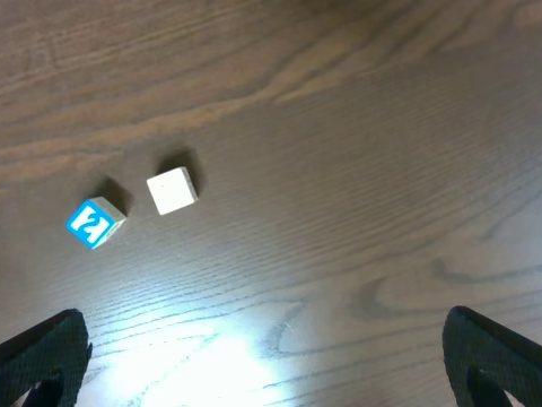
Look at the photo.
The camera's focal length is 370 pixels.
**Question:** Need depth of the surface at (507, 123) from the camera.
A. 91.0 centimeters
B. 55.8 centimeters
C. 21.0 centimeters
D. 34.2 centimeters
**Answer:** D.

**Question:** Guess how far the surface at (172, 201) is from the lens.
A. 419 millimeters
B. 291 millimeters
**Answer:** B.

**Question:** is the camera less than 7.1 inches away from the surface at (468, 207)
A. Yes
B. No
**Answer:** B.

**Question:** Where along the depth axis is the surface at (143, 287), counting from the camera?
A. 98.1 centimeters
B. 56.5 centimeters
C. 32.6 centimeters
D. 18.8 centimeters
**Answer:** C.

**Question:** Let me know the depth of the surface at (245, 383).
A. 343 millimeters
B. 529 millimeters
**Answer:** A.

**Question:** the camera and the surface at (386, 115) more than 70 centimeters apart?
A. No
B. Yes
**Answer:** A.

